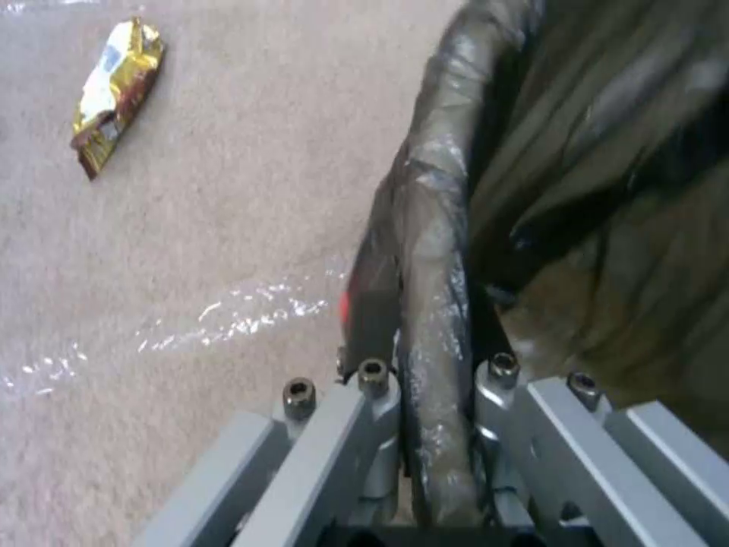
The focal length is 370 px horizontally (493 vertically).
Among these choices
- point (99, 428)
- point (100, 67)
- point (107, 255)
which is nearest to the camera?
point (99, 428)

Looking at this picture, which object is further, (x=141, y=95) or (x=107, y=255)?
(x=141, y=95)

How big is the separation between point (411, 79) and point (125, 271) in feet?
1.28

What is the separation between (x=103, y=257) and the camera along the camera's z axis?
0.39 m

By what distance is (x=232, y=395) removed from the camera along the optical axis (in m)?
0.34

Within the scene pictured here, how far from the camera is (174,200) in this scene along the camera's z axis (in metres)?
0.41

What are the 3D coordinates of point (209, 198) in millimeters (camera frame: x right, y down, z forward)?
(-173, -68, 418)

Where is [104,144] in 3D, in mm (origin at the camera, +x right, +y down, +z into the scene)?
(-295, -116, 422)

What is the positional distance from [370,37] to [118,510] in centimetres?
50.6

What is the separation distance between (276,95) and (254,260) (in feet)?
0.60

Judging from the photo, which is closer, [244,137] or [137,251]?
[137,251]

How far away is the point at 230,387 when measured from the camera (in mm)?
347

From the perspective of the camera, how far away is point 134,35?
468 millimetres

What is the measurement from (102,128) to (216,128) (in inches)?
4.75

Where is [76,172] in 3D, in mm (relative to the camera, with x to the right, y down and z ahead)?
(-326, -92, 421)

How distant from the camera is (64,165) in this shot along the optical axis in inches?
16.66

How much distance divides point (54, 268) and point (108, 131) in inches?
5.02

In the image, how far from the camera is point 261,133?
18.00 inches

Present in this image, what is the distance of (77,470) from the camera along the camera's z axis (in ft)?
1.03

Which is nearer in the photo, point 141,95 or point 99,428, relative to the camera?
point 99,428

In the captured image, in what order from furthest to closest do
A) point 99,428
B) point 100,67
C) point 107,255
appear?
1. point 100,67
2. point 107,255
3. point 99,428

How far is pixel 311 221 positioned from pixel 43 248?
0.28 m

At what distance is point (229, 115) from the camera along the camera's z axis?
0.46 meters
